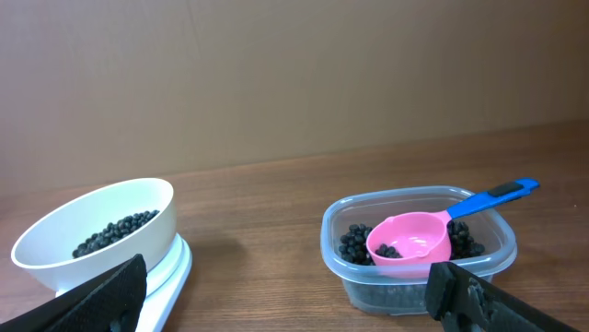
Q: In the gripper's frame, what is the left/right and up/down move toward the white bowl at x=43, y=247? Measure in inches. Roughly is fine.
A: Left: 11 in, down: 6 in.
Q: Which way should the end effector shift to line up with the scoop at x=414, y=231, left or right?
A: Right.
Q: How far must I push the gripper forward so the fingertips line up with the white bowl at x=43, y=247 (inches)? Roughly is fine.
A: About 8 in.
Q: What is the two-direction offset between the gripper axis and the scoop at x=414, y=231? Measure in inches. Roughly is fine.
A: Right: 5 in, down: 4 in.
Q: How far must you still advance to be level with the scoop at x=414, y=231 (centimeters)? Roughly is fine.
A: About 16 cm.
